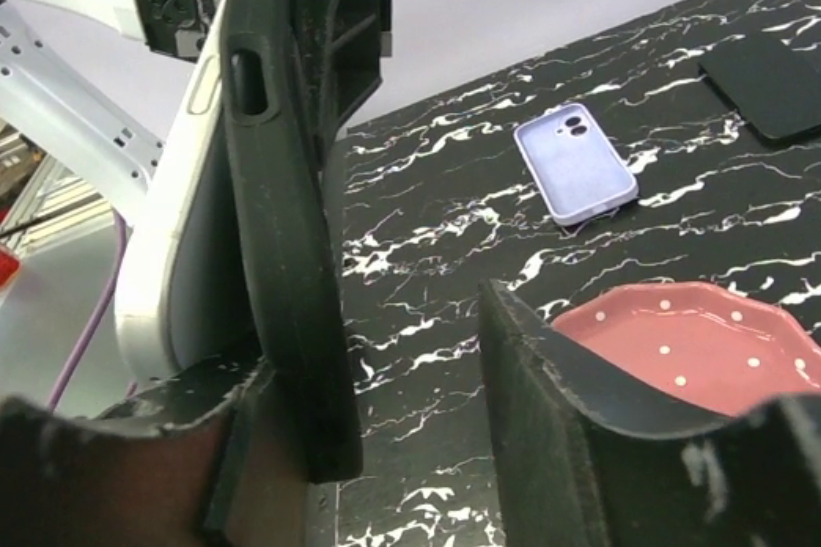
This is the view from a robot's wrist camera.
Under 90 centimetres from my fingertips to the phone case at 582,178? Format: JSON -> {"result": true}
